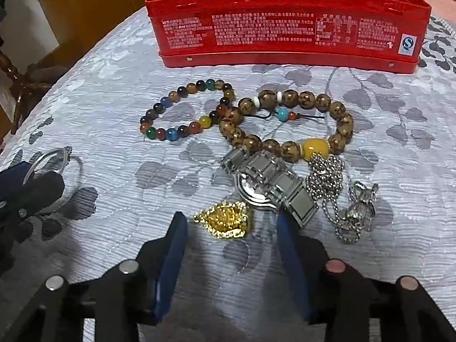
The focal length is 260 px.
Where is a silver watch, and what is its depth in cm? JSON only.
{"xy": [265, 183], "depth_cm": 12.2}
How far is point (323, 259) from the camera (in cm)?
8.0
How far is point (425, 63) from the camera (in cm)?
19.3
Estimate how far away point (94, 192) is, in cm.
14.9
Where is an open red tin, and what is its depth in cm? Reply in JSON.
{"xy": [286, 33], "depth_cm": 18.3}
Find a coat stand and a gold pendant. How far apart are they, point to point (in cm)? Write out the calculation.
Coat stand: at (17, 86), depth ≈ 103.1 cm
Gold pendant: at (225, 219), depth ≈ 12.4 cm
Gap across the image ≈ 129.2 cm
Depth gap = 103.1 − 12.4 = 90.7 cm
Total distance = √(gap across the image² + depth gap²) = √(129.2² + 90.7²) = 157.9 cm
